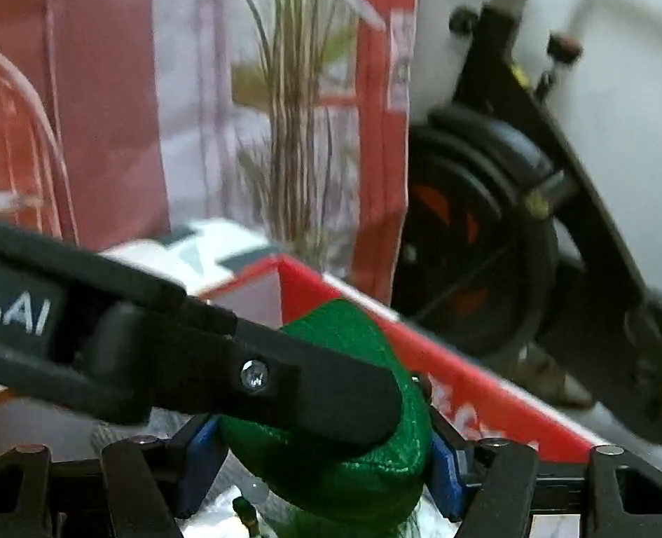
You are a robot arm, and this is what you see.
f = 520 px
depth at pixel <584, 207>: 71.1 cm
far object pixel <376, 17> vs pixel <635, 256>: Pixel <635, 256>
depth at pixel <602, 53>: 83.2 cm
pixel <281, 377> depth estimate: 8.2 cm
